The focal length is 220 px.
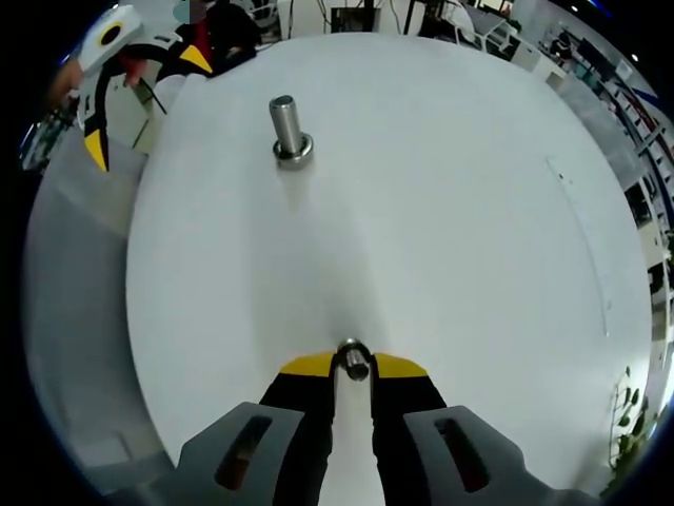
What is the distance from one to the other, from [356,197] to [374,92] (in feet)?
0.554

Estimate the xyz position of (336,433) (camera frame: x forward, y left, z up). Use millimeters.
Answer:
(120, 5, -121)

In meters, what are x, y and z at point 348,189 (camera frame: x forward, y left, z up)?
(0.175, -0.003, 0.055)

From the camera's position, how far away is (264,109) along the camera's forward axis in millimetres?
211

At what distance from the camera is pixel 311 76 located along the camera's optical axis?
23.6 cm

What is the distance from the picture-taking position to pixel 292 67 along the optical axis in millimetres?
247

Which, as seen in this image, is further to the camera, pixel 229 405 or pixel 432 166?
pixel 432 166

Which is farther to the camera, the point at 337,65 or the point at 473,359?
the point at 337,65

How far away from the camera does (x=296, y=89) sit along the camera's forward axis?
0.736 feet

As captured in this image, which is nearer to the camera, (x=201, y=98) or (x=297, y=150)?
(x=297, y=150)

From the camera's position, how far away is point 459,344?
0.139 metres

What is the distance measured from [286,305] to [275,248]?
0.043m

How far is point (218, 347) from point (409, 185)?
199mm

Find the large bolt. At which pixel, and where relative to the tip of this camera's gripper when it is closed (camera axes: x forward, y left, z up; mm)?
[286,130], offset (16, 46, 155)

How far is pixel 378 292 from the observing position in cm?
15.0

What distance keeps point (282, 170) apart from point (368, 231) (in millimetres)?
93

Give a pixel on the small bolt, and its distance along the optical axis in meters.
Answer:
[353,363], 0.115 meters

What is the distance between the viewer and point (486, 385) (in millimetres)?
128

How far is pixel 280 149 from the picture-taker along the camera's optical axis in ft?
0.540
